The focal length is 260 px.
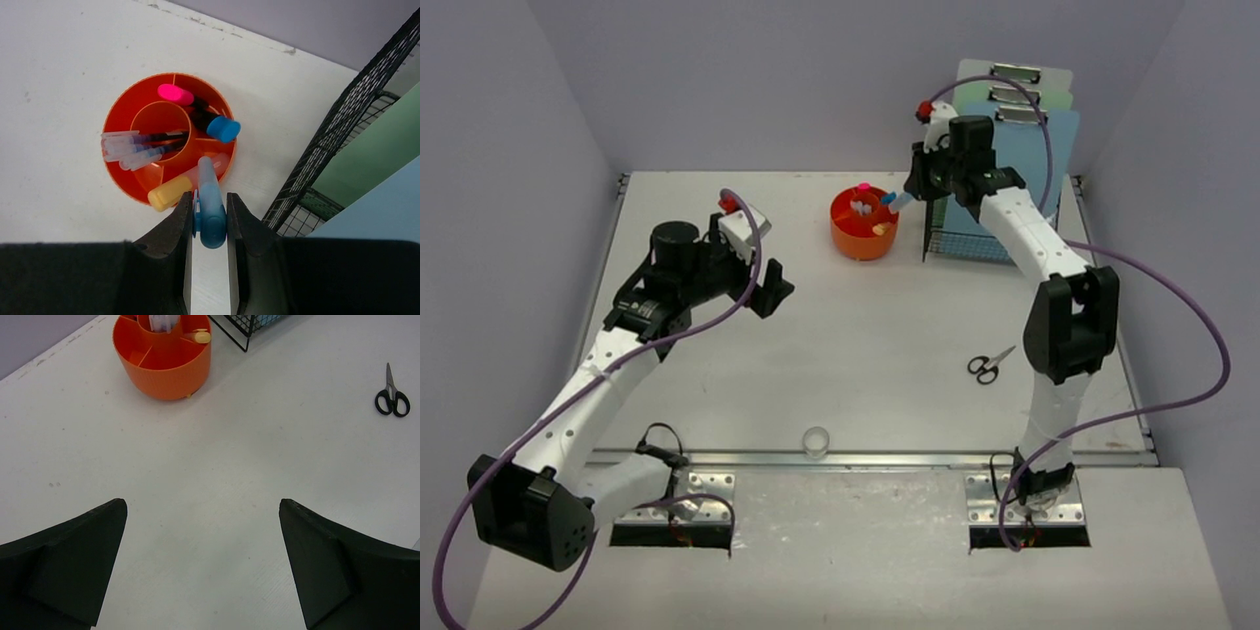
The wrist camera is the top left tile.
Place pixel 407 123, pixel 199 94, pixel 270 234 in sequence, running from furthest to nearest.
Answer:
1. pixel 199 94
2. pixel 407 123
3. pixel 270 234

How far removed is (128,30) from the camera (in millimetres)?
410

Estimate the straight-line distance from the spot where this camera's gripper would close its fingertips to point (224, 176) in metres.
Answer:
0.116

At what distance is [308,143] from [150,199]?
22.6 centimetres

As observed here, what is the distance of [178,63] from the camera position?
0.392 m

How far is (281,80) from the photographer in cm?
37.1

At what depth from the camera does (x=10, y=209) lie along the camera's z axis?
0.381m

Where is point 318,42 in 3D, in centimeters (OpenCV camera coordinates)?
(14.6, -16.2, 35.5)

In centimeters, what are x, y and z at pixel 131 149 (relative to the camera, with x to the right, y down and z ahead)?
(-7.2, -0.8, 22.7)

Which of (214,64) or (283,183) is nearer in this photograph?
(283,183)

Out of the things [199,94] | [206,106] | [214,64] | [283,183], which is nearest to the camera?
[206,106]

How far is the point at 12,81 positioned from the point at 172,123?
0.319 metres

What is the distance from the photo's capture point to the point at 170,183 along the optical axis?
0.256m

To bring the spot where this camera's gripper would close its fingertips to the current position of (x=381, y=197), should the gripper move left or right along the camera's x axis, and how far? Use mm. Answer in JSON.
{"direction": "right", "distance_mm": 109}

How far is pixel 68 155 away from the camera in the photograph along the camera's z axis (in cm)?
38.5

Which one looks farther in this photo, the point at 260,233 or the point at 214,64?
the point at 214,64

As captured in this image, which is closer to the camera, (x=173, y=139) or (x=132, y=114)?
(x=173, y=139)

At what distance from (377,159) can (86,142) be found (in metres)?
0.369

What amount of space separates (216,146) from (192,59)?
181 mm

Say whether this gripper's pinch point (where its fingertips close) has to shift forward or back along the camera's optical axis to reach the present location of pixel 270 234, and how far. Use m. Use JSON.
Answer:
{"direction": "back", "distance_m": 0.063}

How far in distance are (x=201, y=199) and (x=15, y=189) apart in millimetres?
383

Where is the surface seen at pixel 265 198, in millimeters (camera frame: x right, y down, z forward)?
(70, 53, 347)

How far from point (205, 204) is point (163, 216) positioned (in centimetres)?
24.1

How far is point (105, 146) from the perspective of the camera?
8.56 inches

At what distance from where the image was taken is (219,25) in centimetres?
39.5

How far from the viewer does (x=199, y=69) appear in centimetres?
38.7

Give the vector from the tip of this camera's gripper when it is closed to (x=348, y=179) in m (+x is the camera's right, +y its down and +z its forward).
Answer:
(0.108, -0.008, 0.052)
